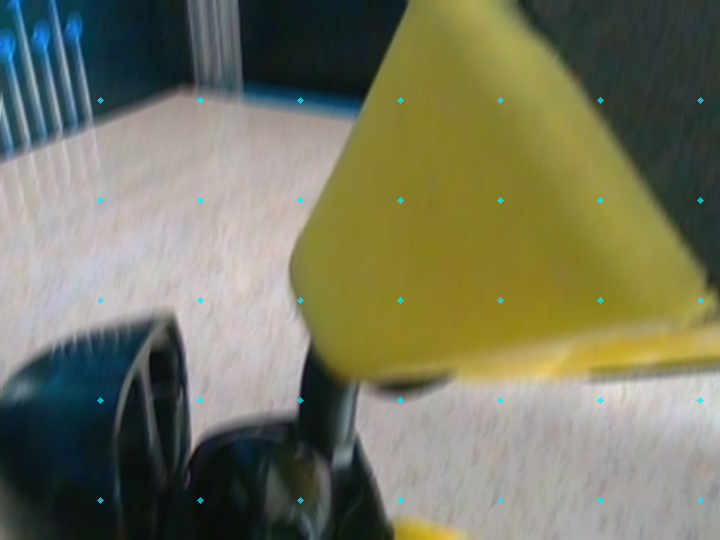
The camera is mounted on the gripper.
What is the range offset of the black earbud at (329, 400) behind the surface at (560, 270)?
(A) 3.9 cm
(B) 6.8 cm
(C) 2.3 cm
C
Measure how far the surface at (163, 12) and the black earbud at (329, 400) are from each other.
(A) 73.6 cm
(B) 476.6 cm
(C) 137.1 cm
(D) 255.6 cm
A
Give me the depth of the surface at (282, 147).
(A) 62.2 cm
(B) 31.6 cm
A
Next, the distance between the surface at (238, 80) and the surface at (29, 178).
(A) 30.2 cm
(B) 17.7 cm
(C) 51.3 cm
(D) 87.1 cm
A
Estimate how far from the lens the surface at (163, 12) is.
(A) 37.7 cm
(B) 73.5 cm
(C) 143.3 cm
B
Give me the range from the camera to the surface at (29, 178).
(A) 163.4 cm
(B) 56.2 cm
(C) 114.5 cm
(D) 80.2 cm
B
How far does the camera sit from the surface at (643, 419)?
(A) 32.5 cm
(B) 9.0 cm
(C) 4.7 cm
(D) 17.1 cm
A
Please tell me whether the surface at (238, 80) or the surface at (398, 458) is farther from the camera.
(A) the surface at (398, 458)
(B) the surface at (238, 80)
B
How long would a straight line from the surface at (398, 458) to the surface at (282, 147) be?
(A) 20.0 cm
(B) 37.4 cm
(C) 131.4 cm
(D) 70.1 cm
B
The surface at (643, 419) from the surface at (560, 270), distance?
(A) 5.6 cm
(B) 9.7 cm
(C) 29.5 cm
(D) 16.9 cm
C
